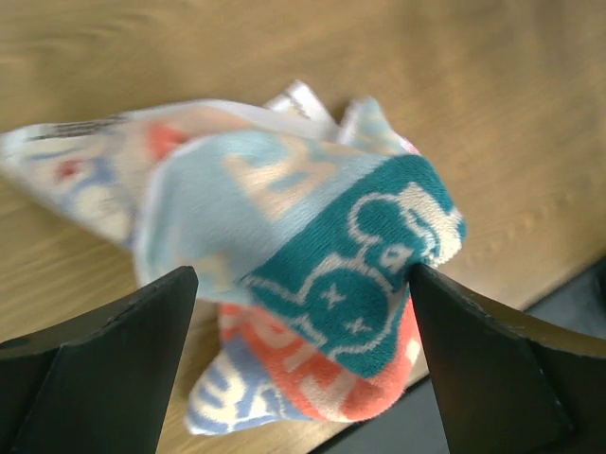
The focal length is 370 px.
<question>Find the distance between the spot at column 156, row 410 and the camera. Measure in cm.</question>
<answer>11 centimeters.</answer>
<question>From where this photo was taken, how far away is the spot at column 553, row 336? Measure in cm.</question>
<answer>8 centimeters.</answer>
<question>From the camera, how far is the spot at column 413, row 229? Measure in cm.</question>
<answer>13 centimeters.</answer>
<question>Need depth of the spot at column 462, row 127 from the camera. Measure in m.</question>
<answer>0.28 meters.</answer>
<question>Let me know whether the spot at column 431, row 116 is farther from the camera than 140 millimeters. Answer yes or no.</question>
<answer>Yes.</answer>
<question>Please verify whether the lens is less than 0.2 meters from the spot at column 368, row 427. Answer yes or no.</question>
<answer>No.</answer>
